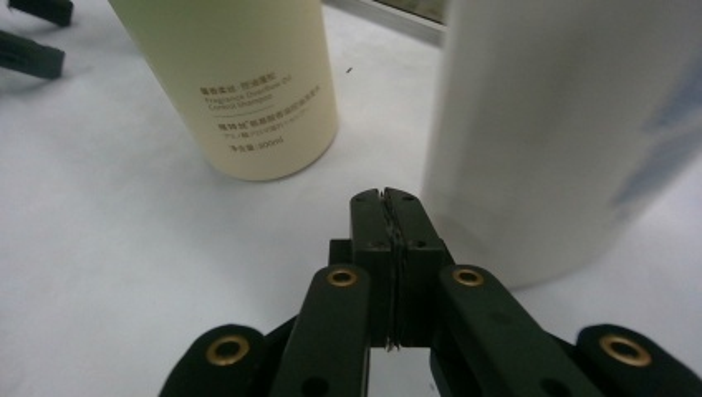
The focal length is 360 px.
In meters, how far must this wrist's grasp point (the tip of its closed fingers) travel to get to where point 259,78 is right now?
0.076

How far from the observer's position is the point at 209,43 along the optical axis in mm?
124

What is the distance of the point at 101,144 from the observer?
0.220 m

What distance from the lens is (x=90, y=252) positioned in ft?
0.573

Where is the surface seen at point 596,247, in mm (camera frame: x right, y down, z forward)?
(97, 19, 140)

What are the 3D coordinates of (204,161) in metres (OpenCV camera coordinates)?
(-0.082, -0.022, 0.203)

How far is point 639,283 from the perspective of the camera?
14.1 cm

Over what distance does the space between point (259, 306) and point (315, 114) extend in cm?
9.1

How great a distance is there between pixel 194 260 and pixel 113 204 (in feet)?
0.214

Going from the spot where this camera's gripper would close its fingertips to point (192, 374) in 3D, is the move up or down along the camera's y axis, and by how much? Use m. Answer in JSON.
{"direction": "down", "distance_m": 0.017}

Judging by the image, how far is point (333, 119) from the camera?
0.193 meters

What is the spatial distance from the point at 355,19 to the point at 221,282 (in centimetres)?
21.6

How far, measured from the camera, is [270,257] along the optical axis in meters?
0.164

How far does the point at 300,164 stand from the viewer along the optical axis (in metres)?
0.185

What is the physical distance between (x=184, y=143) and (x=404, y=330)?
0.601ft

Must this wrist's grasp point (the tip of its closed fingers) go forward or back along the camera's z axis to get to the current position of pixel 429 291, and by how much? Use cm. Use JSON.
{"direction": "back", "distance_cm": 3.2}

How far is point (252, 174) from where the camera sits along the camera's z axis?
0.595 ft

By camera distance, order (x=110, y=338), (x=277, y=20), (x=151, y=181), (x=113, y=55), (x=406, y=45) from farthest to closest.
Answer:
(x=113, y=55) → (x=406, y=45) → (x=151, y=181) → (x=110, y=338) → (x=277, y=20)

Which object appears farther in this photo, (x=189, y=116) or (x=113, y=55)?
(x=113, y=55)

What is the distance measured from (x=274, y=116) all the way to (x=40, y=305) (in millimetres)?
136

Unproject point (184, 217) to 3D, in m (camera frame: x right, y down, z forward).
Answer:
(-0.083, 0.009, 0.181)

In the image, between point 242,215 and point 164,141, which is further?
point 164,141

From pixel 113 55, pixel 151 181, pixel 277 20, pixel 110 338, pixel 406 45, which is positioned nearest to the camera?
pixel 277 20

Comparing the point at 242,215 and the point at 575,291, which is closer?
the point at 575,291

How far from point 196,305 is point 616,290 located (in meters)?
0.172

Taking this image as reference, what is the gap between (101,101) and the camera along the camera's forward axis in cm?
24.6

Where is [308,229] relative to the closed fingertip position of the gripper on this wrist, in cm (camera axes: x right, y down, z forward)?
(-2.8, 0.6, 5.8)
